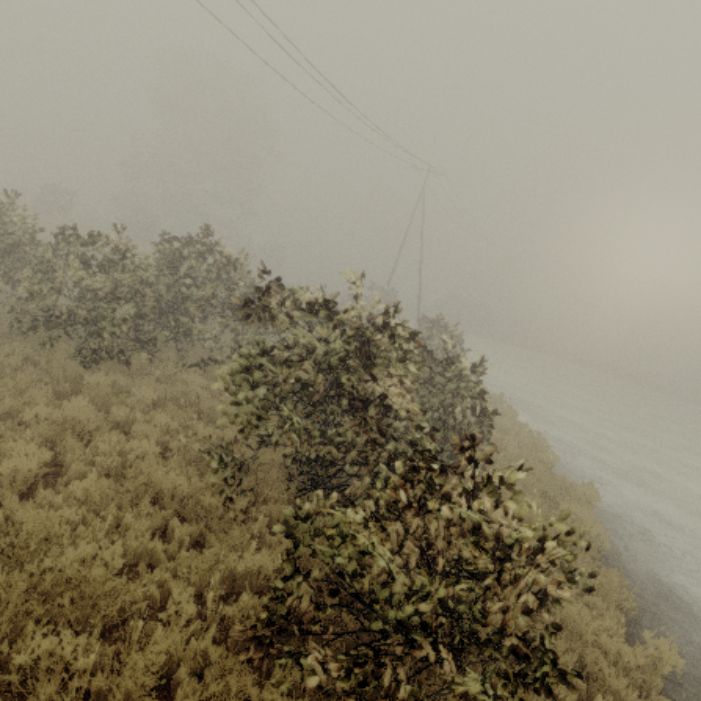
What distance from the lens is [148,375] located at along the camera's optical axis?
11658mm

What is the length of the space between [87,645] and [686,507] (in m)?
17.1

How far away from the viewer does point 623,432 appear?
26.1m

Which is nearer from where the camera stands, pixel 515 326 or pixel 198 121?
pixel 198 121

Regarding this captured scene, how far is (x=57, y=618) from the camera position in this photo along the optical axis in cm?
482

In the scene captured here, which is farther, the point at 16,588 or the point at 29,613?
the point at 29,613

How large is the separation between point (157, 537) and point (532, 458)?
450 inches

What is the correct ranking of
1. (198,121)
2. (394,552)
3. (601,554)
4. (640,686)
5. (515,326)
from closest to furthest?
1. (394,552)
2. (640,686)
3. (601,554)
4. (198,121)
5. (515,326)

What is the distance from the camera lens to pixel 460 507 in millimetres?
3916

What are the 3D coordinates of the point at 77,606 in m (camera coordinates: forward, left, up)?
(5.00, 2.61, -2.42)

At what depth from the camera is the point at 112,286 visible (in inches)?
432

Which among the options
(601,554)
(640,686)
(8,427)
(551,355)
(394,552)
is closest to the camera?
(394,552)

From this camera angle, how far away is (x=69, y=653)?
433 cm

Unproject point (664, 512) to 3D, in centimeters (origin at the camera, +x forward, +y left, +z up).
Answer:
(1469, -896, -455)

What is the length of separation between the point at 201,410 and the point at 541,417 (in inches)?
635

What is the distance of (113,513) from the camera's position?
22.3 ft

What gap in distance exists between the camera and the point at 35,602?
4.59 meters

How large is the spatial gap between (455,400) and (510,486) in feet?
21.0

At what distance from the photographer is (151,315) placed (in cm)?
1188

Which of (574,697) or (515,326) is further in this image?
(515,326)
